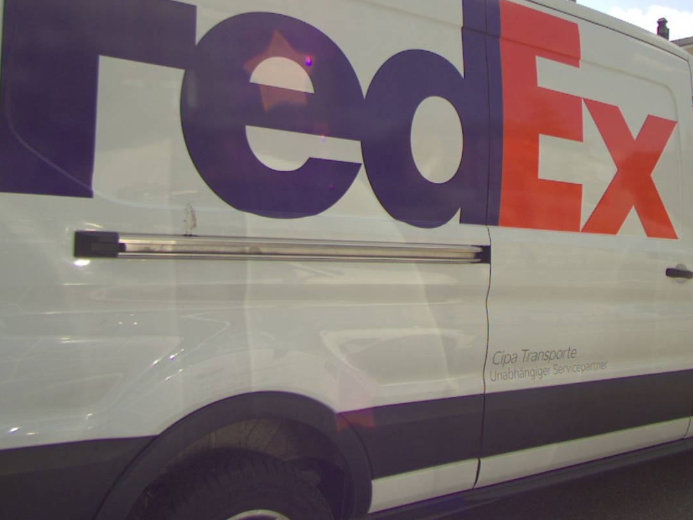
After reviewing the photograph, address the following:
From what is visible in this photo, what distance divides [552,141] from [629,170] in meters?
0.59

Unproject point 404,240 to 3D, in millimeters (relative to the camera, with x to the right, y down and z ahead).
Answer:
(205, -69, 2261)

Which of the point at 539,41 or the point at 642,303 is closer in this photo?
the point at 539,41

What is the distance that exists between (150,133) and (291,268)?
584 mm

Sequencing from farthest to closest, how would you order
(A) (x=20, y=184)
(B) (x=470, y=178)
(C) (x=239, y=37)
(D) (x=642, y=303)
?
(D) (x=642, y=303) > (B) (x=470, y=178) > (C) (x=239, y=37) > (A) (x=20, y=184)

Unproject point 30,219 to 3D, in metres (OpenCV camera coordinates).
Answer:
(-0.80, -0.10, 1.60)

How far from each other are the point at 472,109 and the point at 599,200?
85cm

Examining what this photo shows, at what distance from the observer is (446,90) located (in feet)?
7.73

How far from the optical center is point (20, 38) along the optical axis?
1.61 meters

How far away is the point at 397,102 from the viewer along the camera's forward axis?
223 cm

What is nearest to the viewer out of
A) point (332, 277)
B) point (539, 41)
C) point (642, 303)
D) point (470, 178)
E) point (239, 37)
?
point (239, 37)

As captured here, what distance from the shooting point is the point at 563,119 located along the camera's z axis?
275 centimetres

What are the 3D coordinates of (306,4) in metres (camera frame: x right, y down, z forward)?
(-0.13, -0.80, 2.03)

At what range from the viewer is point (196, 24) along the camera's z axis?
185cm

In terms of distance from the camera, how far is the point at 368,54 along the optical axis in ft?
7.13

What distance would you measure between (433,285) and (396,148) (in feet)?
1.63

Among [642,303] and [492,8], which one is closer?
[492,8]

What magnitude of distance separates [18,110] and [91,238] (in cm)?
37

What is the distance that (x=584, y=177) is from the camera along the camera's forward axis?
9.25ft

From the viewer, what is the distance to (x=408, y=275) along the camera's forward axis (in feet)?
7.46

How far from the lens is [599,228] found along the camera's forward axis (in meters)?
2.91

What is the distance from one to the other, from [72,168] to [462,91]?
4.68 feet

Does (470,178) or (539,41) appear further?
(539,41)
